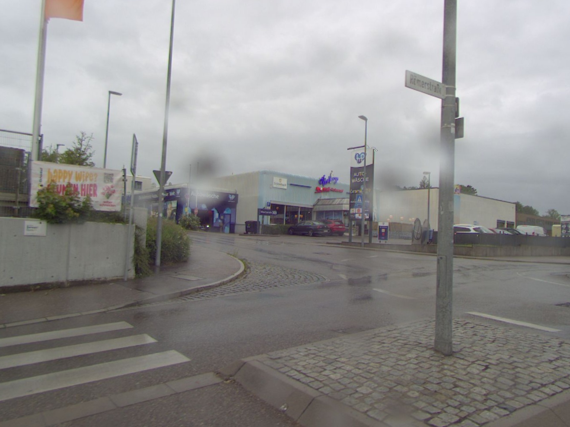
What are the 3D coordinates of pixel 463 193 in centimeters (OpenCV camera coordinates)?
(2442, -271, 5983)

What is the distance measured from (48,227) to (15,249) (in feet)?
2.46

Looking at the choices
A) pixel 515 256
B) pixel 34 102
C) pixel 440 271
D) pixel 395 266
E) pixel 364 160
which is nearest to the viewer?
pixel 440 271

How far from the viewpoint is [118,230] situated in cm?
995

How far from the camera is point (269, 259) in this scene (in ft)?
51.5

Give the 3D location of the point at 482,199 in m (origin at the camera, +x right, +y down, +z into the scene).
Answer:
(28.56, -1.95, 63.24)

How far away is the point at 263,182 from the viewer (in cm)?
4286

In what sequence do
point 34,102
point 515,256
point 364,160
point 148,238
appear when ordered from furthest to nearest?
point 364,160, point 515,256, point 148,238, point 34,102

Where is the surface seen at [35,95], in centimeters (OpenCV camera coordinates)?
(-561, -254, 924)

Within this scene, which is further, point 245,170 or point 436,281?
point 245,170

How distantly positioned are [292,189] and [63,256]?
36719 mm

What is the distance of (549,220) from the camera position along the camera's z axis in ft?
156

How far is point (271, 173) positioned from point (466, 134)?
39369mm

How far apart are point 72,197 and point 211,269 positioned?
406 centimetres

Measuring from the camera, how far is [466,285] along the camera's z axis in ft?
36.0

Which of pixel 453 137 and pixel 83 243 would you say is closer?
pixel 453 137

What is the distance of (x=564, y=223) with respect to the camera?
1617 inches

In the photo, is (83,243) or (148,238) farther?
(148,238)

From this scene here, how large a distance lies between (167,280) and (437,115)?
10016mm

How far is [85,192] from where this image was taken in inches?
373

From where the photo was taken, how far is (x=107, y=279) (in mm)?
9719

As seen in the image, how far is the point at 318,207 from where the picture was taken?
46628 millimetres

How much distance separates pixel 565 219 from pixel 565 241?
7.84 ft
